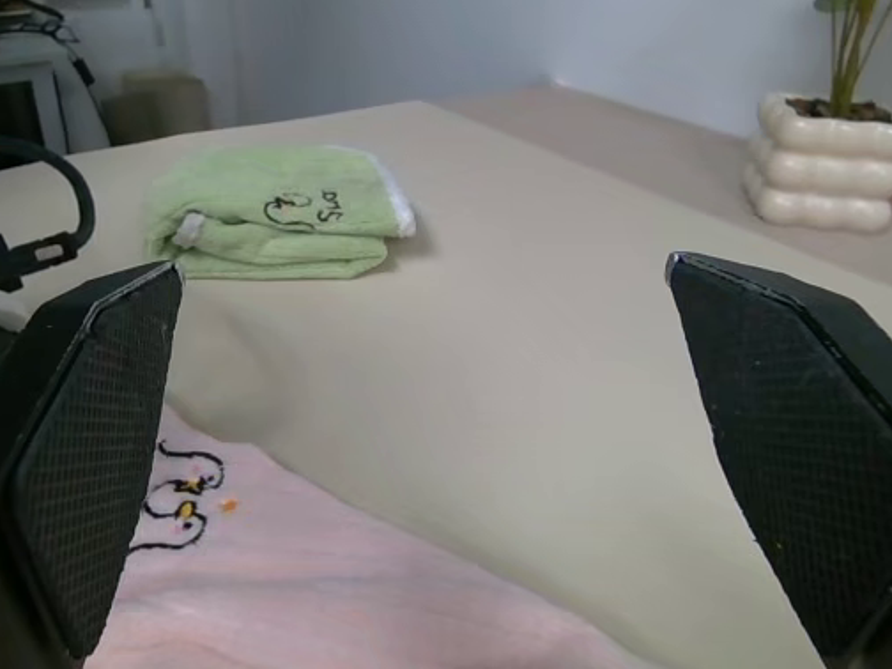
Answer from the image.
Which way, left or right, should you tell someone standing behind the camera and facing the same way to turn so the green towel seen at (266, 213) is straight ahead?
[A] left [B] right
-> A
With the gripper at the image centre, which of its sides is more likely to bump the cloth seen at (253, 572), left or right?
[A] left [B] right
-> A
